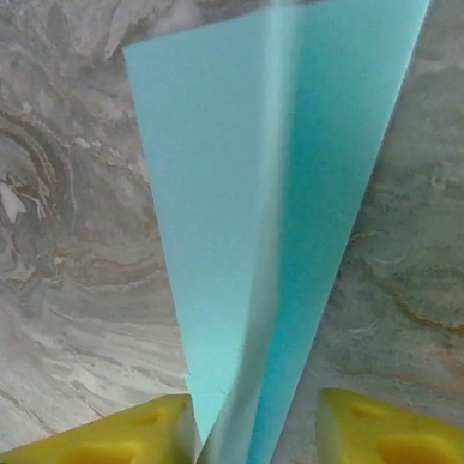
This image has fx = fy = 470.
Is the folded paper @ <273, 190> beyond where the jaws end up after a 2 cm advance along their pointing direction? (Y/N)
Y

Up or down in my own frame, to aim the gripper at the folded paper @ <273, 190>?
up

